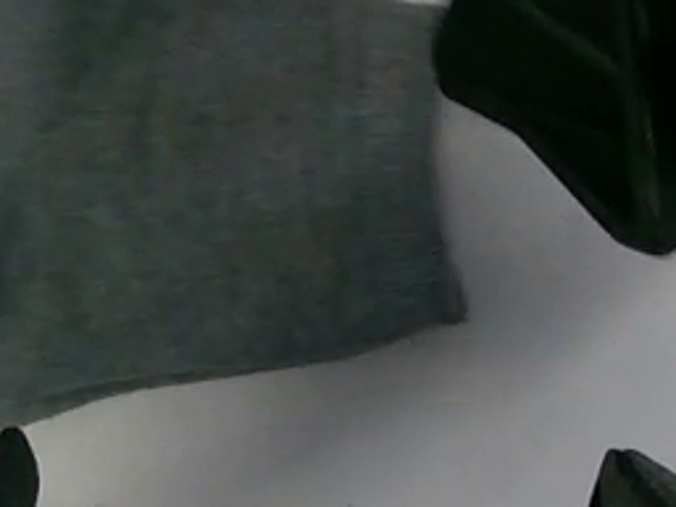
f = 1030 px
### What's the depth of the dark grey sock at 43,156 in this frame (inches)? Format: JSON
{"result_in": 9.0}

### How far into the scene is the spot at pixel 522,445, counting from the camera (inches)? Format: JSON
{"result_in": 9.8}

### How far do you reckon the spot at pixel 153,80 is from the dark grey sock at 43,156 (inches)? Format: JSON
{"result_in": 1.2}

